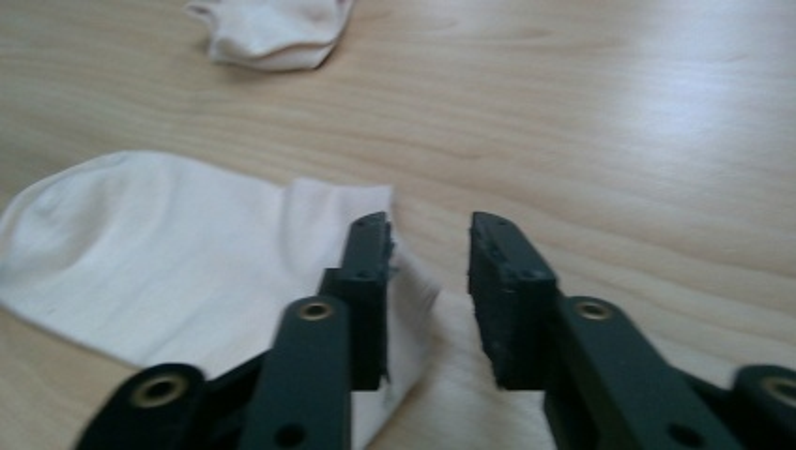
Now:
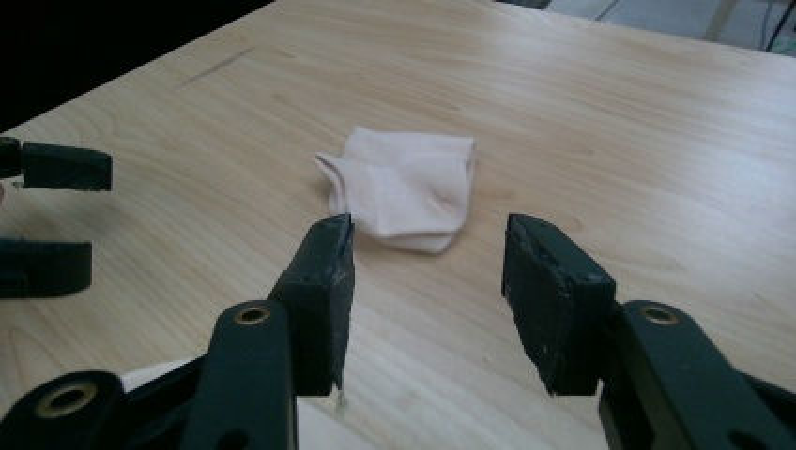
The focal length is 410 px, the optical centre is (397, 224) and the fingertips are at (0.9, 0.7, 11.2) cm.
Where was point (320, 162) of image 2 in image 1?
[191, 11]
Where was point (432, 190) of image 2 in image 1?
[304, 11]
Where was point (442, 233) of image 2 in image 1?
[316, 44]
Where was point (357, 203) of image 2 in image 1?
[230, 31]
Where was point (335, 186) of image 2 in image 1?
[208, 26]
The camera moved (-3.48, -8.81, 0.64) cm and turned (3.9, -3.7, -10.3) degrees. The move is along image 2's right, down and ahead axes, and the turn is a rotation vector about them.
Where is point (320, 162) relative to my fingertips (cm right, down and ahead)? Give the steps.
Same point in image 1: (191, 11)
Lens distortion: small
With the camera's turn undone = (191, 11) rotated by (-3.9, 3.7, 10.3) degrees = (265, 21)
Disparity in y = 21 − 162 = -141 px
Pixels from centre = 21 − 224 = -203 px
Depth = (focal length × move down − pixels from centre × move ahead) ÷ disparity = (410 × (-8.81) − (-203) × 0.64) ÷ (-141) = (-3612.1 − (-129.92)) ÷ (-141) = -3482.18 ÷ (-141) = 24.7 cm
Right of the camera = (x − centre x) × depth ÷ focal length = (320 − 397) × 24.7 ÷ 410 = -4.6 cm
Down from the camera = (y − centre y) × depth ÷ focal length = (162 − 224) × 24.7 ÷ 410 = -3.7 cm
Offset = (right, down, depth) − fingertips = (-4.6, -3.7, 24.7) − (0.9, 0.7, 11.2) = (-5.5, -4.4, 13.5) cm
If I closed now, would that point be between the fingertips? no
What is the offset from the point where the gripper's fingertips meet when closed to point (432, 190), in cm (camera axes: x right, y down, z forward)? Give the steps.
Same point in image 1: (304, 11)
Lens distortion: small
With the camera's turn undone = (304, 11) rotated by (-3.9, 3.7, 10.3) degrees = (369, 37)
Disparity in y = 37 − 190 = -153 px
Pixels from centre = 37 − 224 = -187 px
Depth = (focal length × move down − pixels from centre × move ahead) ÷ disparity = (410 × (-8.81) − (-187) × 0.64) ÷ (-153) = (-3612.1 − (-119.68)) ÷ (-153) = -3492.42 ÷ (-153) = 22.8 cm
Right of the camera = (x − centre x) × depth ÷ focal length = (432 − 397) × 22.8 ÷ 410 = 1.9 cm
Down from the camera = (y − centre y) × depth ÷ focal length = (190 − 224) × 22.8 ÷ 410 = -1.9 cm
Offset = (right, down, depth) − fingertips = (1.9, -1.9, 22.8) − (0.9, 0.7, 11.2) = (1.0, -2.6, 11.6) cm
If I closed now, would that point be between the fingertips? no
